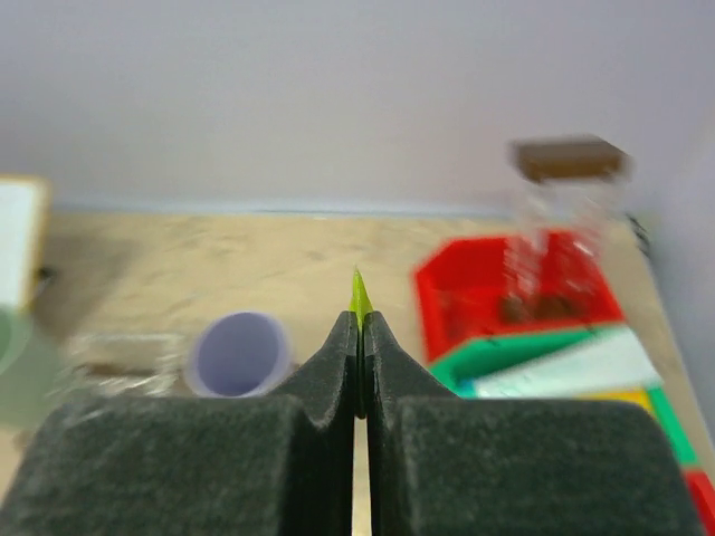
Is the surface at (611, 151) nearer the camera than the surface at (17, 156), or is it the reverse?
The surface at (611, 151)
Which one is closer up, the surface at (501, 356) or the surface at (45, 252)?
The surface at (501, 356)
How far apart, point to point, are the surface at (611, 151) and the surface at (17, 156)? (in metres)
About 0.754 m
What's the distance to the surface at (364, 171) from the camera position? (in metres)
About 0.572 m
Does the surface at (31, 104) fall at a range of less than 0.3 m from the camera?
No
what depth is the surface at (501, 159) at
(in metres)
About 0.531 m
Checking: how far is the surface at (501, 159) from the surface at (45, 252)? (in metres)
About 0.637 m
